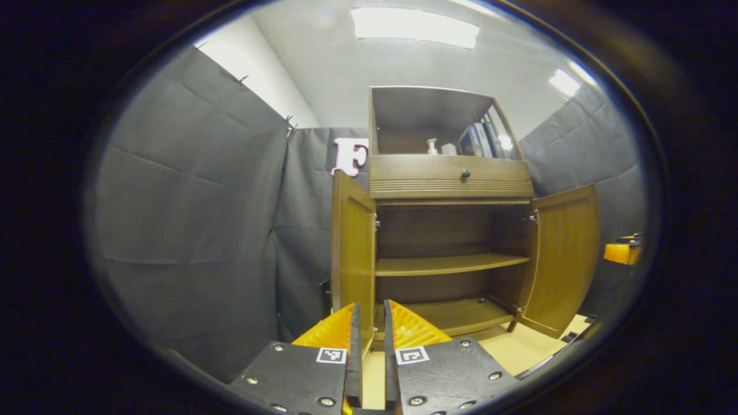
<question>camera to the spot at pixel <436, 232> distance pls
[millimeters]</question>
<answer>875</answer>
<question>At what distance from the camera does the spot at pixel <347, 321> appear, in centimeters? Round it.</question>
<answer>11</answer>
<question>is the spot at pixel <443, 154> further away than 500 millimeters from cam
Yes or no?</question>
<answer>yes</answer>
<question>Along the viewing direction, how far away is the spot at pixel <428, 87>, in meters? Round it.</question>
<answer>0.74</answer>
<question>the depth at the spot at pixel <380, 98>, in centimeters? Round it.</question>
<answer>84</answer>
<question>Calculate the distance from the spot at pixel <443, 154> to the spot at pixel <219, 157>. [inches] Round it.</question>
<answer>49</answer>
